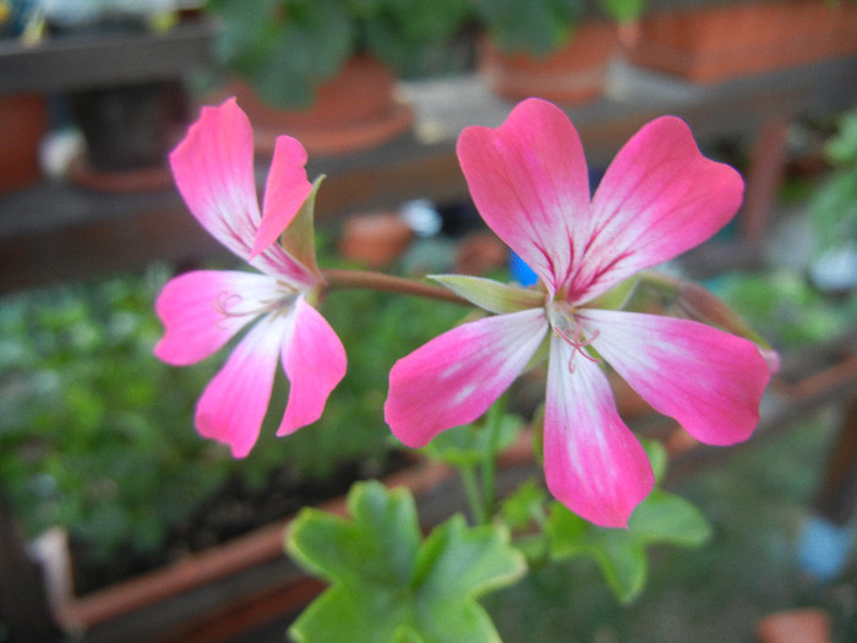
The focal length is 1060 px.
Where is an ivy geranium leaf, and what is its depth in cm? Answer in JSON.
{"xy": [399, 573], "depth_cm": 15.9}
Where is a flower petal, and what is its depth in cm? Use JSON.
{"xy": [589, 443], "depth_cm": 11.8}
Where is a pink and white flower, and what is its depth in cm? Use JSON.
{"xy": [572, 279], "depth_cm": 12.5}
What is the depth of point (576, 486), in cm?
11.7
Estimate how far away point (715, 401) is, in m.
0.115
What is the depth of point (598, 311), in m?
0.125
